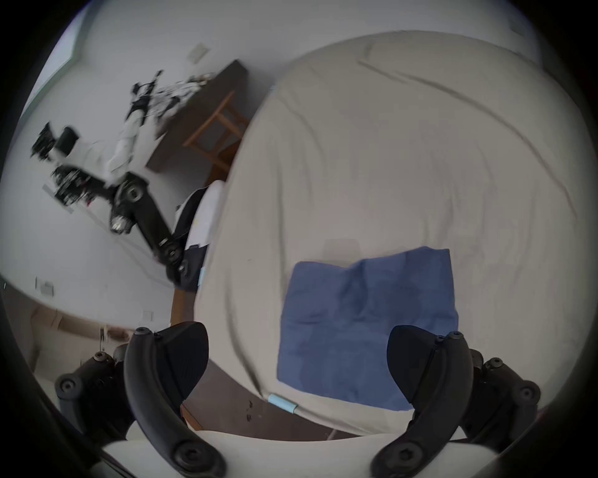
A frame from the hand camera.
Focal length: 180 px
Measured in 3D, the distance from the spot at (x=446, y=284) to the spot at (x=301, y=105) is 592 millimeters.
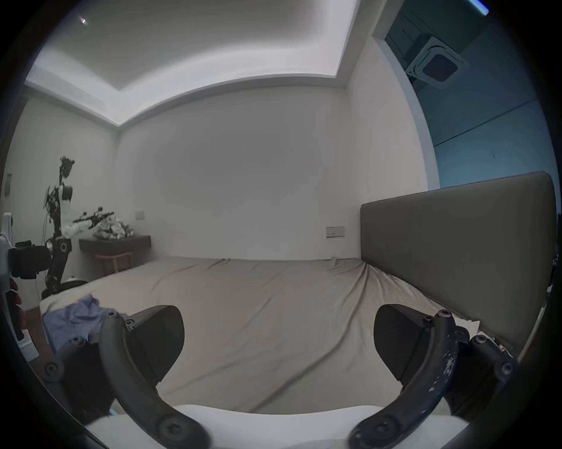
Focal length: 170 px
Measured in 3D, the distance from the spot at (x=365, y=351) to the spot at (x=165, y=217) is 1967 millimeters.
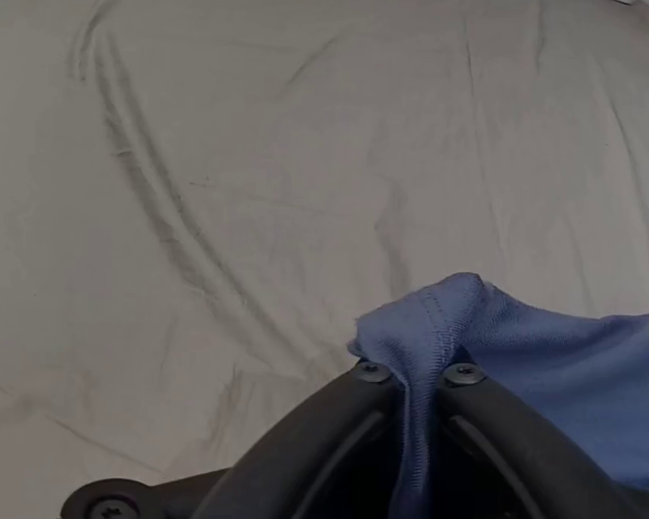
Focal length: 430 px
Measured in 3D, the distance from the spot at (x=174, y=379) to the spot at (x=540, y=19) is 825 millimeters.
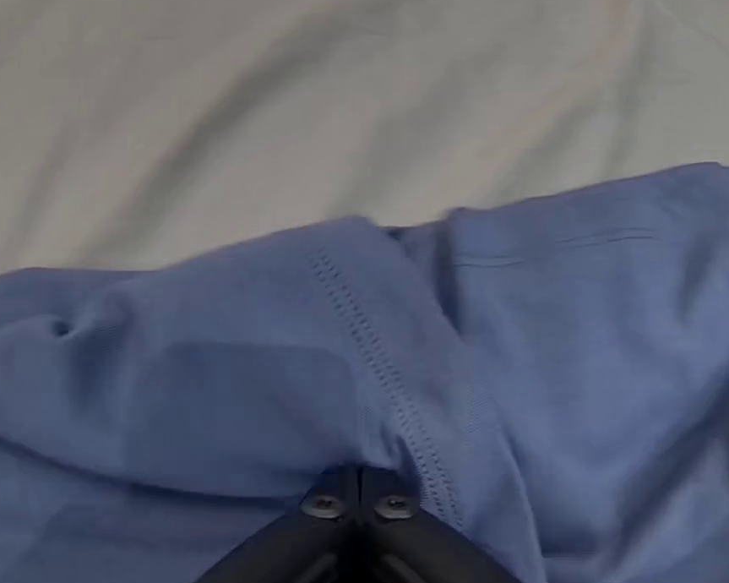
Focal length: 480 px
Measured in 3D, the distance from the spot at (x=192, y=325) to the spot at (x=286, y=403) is 33 millimeters.
